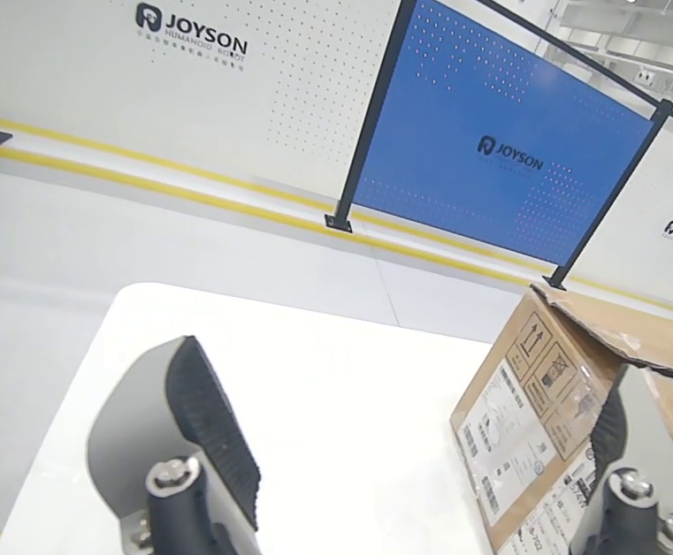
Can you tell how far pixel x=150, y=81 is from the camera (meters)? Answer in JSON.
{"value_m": 1.981}
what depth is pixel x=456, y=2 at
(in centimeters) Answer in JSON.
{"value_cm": 189.6}
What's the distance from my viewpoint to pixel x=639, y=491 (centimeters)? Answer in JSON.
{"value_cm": 7.2}
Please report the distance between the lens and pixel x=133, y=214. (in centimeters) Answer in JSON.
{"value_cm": 180.0}
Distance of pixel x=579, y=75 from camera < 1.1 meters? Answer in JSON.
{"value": false}
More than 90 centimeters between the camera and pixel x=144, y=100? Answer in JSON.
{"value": true}
